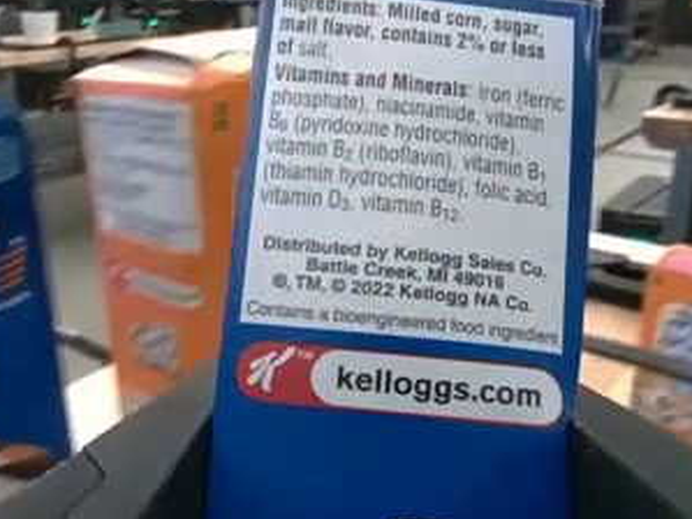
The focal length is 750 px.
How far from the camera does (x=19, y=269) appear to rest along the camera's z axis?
0.459 feet

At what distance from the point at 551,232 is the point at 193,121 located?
0.323 feet

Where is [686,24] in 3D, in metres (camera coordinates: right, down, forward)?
(2.525, -1.752, 5.694)

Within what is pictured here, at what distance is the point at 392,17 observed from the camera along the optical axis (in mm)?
88

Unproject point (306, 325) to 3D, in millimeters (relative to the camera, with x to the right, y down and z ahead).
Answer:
(-5, 7, 83)

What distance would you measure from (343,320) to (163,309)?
11.1 cm

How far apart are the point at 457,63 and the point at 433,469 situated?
46mm

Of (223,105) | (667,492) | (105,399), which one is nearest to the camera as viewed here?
(667,492)

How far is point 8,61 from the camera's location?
9.387 ft

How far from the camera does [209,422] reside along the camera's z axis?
8.4cm

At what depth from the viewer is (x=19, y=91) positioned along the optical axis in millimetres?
3126

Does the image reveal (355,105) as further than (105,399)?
No

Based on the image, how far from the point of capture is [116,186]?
7.13 inches

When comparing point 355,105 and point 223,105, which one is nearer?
point 355,105

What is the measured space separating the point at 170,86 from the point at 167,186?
0.074ft

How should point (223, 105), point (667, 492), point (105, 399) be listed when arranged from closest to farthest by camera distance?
point (667, 492) → point (223, 105) → point (105, 399)

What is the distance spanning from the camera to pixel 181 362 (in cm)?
18.6

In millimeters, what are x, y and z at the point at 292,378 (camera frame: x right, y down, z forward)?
(-6, 13, 82)

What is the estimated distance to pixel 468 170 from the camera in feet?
0.285

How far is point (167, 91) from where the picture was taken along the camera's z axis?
6.46 inches

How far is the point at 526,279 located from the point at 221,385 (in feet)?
0.119
